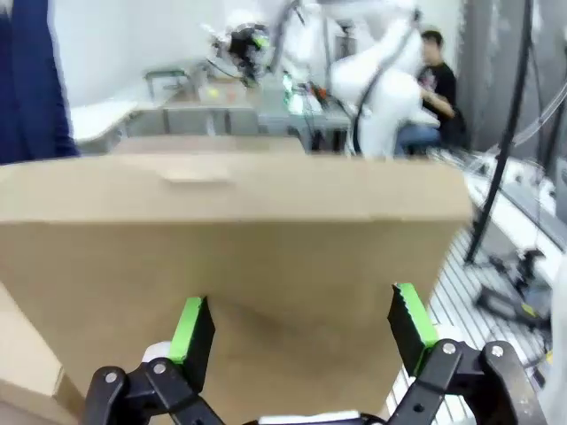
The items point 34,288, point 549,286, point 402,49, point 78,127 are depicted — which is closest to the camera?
point 34,288

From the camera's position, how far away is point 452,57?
3.103m

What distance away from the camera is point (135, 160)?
125 millimetres

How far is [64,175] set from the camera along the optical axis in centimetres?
11.6

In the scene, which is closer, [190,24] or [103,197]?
[103,197]

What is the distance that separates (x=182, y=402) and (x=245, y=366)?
9.7cm

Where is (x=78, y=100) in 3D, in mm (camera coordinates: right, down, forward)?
(-1741, -992, 2217)

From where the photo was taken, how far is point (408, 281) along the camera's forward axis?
13.9cm

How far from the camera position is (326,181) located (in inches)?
4.82

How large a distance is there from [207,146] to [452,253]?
2.476ft

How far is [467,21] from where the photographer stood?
276.3 cm

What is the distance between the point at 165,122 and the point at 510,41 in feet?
10.821

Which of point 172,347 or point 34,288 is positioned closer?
point 172,347

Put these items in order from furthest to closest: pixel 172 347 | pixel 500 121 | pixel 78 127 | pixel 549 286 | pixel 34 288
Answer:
pixel 500 121
pixel 78 127
pixel 549 286
pixel 34 288
pixel 172 347

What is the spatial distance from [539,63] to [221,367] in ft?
11.214

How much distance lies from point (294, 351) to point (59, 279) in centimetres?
12.6

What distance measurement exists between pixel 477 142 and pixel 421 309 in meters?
3.777

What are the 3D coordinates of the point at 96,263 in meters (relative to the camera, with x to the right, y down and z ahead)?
(-0.079, 0.020, 0.120)

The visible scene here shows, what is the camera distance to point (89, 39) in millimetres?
2131

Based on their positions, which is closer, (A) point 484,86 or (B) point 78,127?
(B) point 78,127

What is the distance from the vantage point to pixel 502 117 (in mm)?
2609

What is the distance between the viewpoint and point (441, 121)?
2.218 metres

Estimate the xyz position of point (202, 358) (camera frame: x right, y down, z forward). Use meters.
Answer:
(-0.032, 0.055, 0.115)
